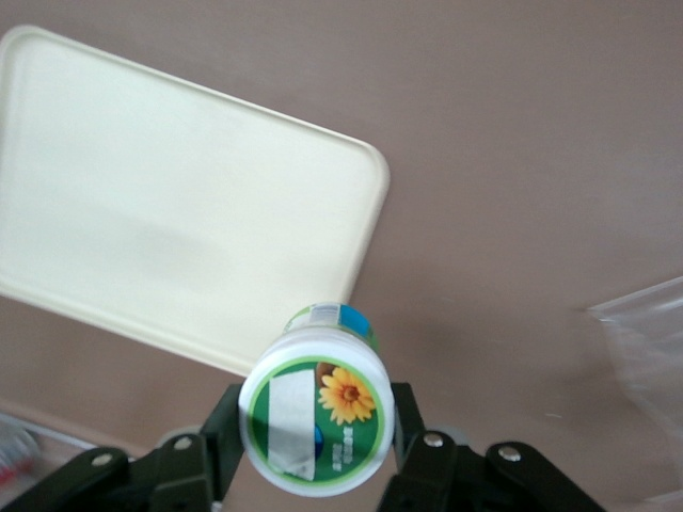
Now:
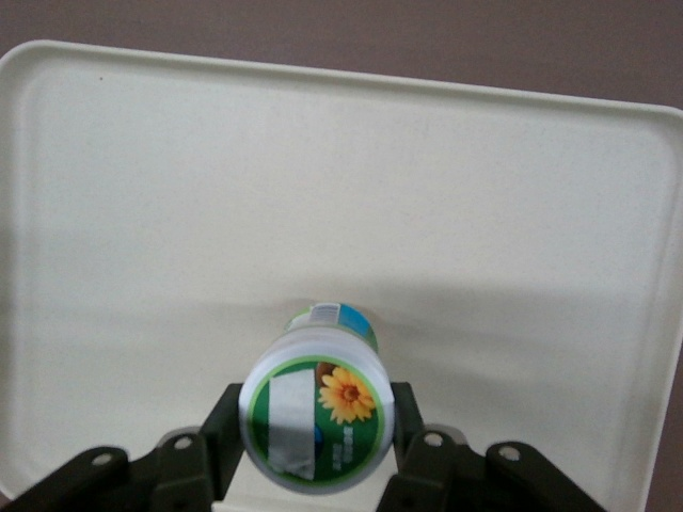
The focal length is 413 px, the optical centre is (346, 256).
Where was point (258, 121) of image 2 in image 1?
[152, 99]
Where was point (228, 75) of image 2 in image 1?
[139, 69]
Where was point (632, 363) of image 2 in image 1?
[337, 279]
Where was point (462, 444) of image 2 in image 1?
on the gripper
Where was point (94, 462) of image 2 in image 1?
on the gripper
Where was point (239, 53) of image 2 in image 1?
[147, 58]
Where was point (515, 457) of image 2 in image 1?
on the gripper
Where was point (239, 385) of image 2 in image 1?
on the gripper
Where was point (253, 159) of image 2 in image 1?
[146, 120]
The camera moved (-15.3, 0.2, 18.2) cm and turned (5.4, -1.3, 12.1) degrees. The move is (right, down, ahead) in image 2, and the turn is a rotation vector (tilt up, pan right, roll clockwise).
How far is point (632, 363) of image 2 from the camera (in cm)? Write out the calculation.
In image 1: (337, 279)
Lens distortion: small
With the camera's turn undone = (337, 279) rotated by (-5.4, 1.3, -12.1) degrees = (355, 318)
Parallax in x = 355 - 632 = -277 px
Pixels from centre = 355 - 346 = 9 px
Depth = (focal length × move right - pixels from centre × move ahead) / parallax = (413 × (-15.3) - 9 × 18.2) / (-277) = (-6318.9 - 163.8) / (-277) = -6482.7 / (-277) = 23.4 cm
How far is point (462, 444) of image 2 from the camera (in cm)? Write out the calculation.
In image 1: it moves with the camera, so can't triangulate
Depth by eye ≈ 10.8 cm
